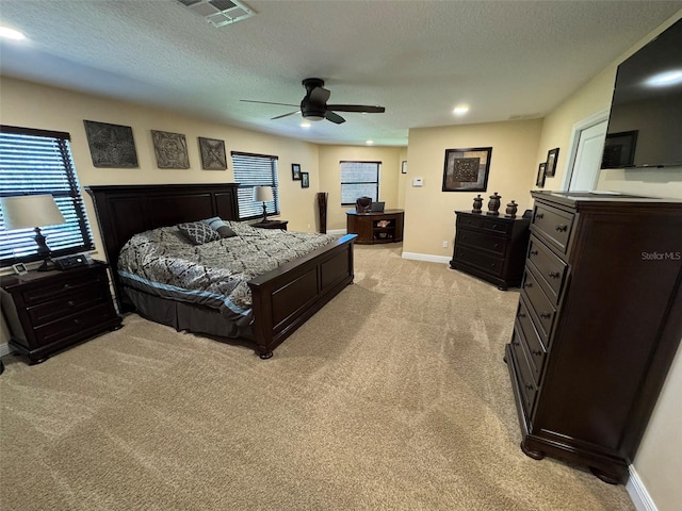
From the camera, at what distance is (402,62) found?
83.7 inches

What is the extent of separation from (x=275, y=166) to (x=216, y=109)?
7.29 feet

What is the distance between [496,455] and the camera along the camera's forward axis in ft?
4.95

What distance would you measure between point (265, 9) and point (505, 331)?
3.19 metres

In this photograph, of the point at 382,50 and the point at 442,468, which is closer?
the point at 442,468

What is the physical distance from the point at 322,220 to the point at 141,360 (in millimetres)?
5259

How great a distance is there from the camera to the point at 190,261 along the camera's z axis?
2715 mm

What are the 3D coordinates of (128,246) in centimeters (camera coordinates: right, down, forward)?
(-238, -10, 305)

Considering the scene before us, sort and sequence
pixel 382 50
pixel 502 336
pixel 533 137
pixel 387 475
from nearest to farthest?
pixel 387 475, pixel 382 50, pixel 502 336, pixel 533 137

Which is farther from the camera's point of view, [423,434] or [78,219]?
[78,219]

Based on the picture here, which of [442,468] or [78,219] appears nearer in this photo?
[442,468]

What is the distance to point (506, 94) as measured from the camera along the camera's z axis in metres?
2.89

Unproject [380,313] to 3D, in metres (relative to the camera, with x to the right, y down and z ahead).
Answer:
(0.46, 0.67, 3.11)

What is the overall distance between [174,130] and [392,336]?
3848 millimetres

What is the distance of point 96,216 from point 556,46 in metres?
4.40

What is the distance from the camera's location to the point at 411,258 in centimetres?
530

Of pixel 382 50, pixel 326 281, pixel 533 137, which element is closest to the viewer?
pixel 382 50

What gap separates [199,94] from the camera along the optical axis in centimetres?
286

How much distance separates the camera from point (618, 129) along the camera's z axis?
1.71 meters

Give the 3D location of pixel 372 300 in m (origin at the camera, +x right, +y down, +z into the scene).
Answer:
(0.40, 0.57, 3.44)

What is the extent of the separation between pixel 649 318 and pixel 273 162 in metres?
5.65

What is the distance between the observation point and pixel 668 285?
1133 millimetres

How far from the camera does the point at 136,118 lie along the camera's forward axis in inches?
128
